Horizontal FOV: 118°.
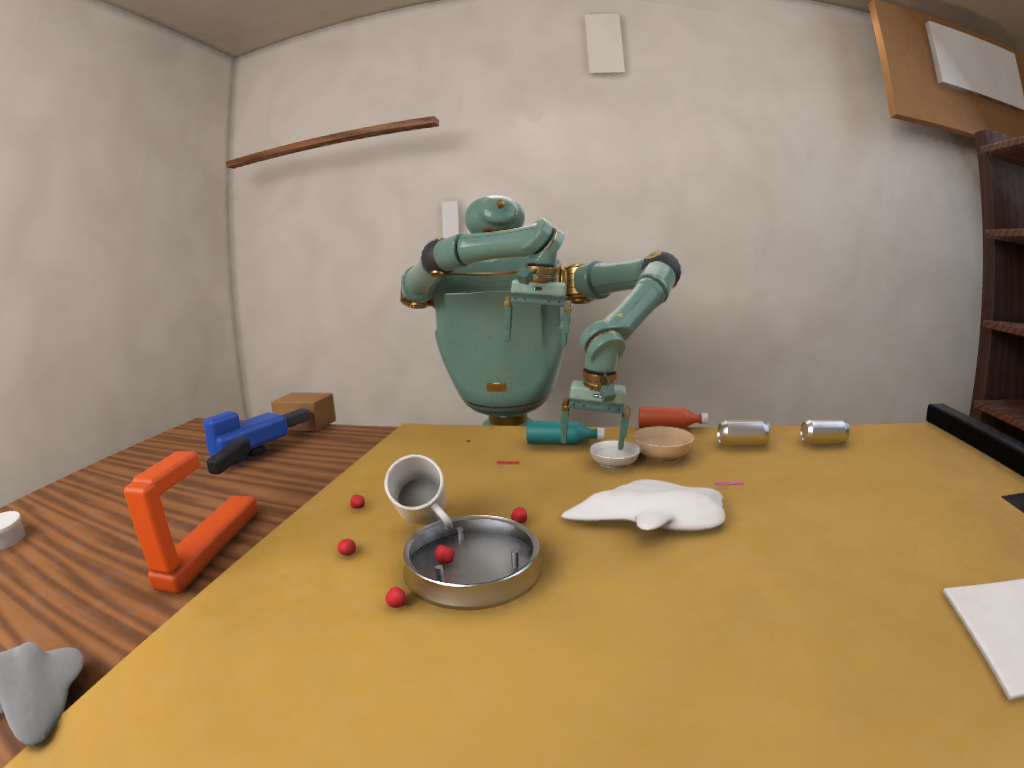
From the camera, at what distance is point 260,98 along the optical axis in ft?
6.70

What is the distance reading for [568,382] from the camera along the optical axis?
6.939 ft

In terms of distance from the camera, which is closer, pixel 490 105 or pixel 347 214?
pixel 490 105

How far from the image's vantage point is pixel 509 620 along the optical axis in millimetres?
550

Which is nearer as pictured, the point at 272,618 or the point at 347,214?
the point at 272,618

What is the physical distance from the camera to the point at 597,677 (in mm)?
447

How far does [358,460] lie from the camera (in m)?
1.09

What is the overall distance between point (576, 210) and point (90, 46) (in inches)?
86.25

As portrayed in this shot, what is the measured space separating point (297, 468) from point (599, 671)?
34.63 inches

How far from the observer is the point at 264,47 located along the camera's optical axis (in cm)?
197.2

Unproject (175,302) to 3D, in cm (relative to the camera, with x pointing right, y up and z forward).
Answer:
(-153.7, 37.2, 189.1)

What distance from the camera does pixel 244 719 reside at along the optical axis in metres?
0.37

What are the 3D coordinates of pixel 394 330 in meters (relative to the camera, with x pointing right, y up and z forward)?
(-0.531, 0.242, 2.194)

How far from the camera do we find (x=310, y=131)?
204.4 centimetres

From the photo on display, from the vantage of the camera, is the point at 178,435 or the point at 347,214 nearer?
the point at 178,435

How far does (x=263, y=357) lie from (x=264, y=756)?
7.652 ft

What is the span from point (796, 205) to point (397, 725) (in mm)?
2195

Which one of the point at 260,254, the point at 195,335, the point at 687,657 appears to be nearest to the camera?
the point at 687,657

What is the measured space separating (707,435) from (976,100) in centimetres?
213.4

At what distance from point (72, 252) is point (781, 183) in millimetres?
2837

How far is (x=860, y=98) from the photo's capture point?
62.53 inches

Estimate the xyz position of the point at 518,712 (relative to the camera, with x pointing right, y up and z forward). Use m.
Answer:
(0.006, -0.315, 0.406)

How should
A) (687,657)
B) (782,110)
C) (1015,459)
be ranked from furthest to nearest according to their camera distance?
(782,110) > (1015,459) > (687,657)
